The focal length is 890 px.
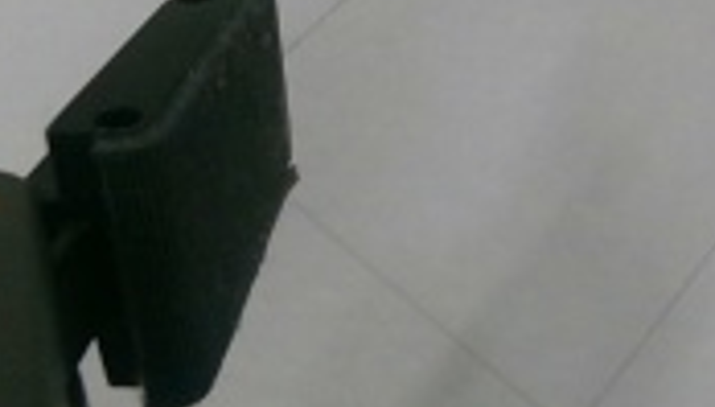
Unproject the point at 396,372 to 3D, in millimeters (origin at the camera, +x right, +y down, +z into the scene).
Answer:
(7, 29, 156)

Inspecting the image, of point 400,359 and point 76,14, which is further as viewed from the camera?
point 76,14

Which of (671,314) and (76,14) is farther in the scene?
(76,14)

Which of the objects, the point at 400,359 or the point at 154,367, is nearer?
the point at 154,367

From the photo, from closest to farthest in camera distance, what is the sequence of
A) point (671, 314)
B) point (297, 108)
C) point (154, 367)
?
point (154, 367), point (671, 314), point (297, 108)

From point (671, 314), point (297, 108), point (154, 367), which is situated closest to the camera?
point (154, 367)

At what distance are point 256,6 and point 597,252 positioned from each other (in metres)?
0.083

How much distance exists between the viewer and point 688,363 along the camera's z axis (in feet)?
0.480

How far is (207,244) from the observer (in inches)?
3.51

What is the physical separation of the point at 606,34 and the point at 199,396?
11.8 centimetres

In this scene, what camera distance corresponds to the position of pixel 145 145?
77 mm

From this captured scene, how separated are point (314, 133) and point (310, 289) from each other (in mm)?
32

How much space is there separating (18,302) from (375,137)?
0.110 metres

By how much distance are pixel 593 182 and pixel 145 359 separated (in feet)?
0.327

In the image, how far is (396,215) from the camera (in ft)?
0.549

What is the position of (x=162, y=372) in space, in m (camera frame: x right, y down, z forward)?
(-0.018, 0.016, 0.088)

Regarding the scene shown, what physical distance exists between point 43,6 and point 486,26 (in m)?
0.098

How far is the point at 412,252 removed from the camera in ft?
0.537

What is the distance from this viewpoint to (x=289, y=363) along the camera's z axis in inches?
6.30

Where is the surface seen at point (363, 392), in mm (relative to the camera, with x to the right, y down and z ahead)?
(2, 32, 156)

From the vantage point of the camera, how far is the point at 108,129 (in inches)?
3.15

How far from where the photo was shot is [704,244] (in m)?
0.153

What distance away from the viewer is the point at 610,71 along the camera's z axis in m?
0.170
